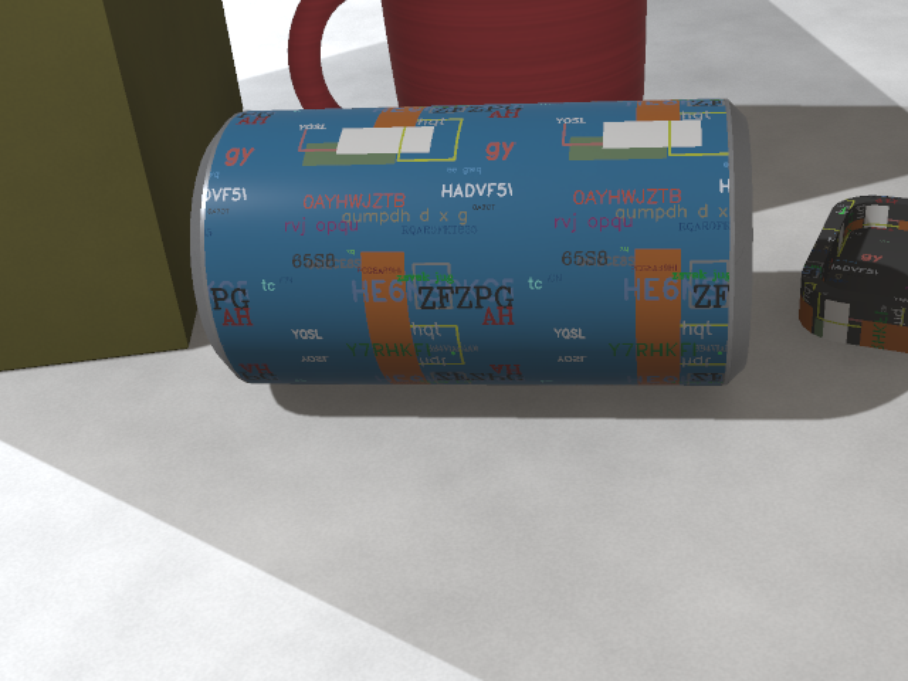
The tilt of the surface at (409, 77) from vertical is 3°.
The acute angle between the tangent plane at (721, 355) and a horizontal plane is 69°.
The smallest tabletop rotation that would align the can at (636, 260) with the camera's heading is 78°.
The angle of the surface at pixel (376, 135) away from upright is 75°.
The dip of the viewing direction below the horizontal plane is 31°.
